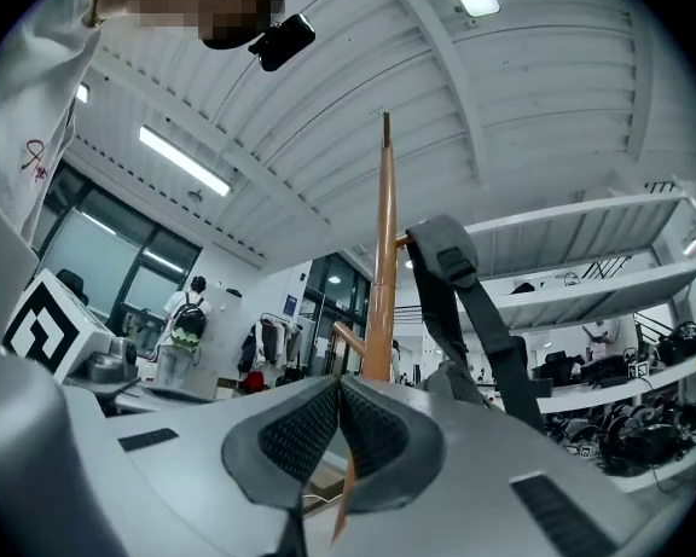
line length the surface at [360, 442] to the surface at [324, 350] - 530 cm
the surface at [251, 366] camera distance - 280 cm
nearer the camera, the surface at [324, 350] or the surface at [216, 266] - The surface at [216, 266]
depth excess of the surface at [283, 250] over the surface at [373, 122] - 192 cm
